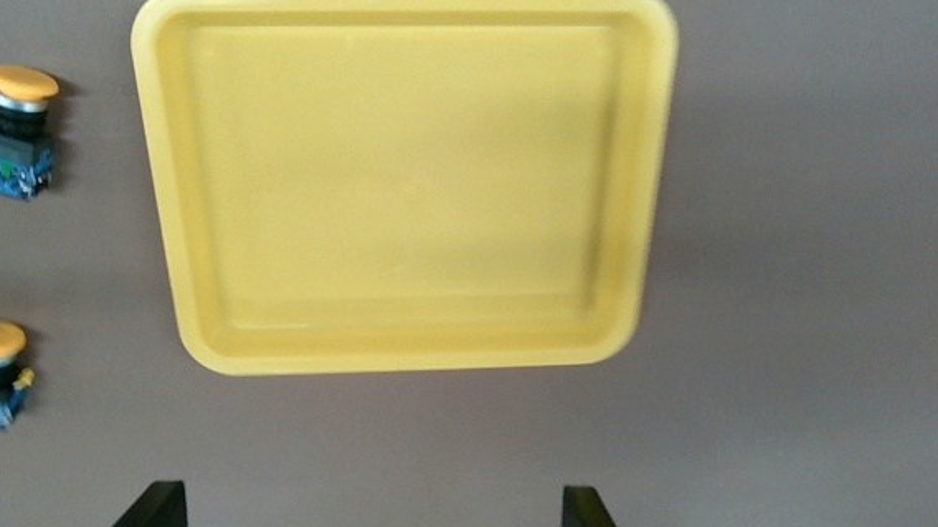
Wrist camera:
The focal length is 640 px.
[request] The gripper tips — how far from the dark yellow-capped button at (20, 83)? Tell me briefly.
[reply] 36.1 centimeters in a straight line.
